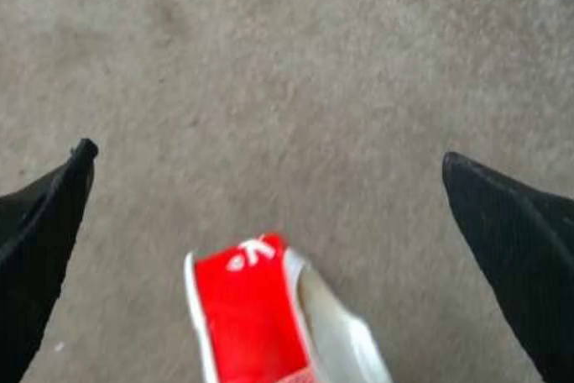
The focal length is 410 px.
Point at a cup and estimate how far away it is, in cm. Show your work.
Pixel: (263, 341)
Edge pixels: (201, 358), (367, 324)
Span in the image = √((367 - 201)² + (358 - 324)²) = 169 px
Physical span ≈ 8.8 cm
Distance = focal length × physical span / span in the image = 410 × 8.8 / 169 = 21.3 cm
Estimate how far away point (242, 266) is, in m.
0.238
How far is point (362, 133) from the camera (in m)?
0.293
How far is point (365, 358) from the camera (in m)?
0.204
